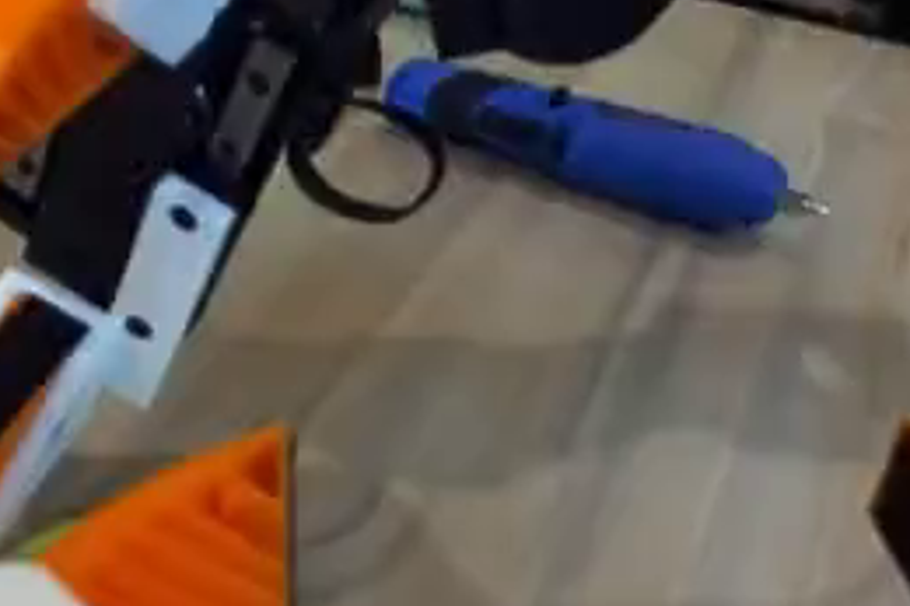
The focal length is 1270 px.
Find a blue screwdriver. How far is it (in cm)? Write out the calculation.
Pixel: (684, 173)
Edges: (387, 96), (824, 210)
Size in the image = sqrt((824 - 387)^2 + (210 - 96)^2) = 452 px
True size: about 23.1 cm
Distance = focal length * true size / size in the image = 1270 * 23.1 / 452 = 64.9 cm
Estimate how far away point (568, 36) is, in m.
0.33
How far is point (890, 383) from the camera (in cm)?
53.1
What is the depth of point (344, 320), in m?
0.53
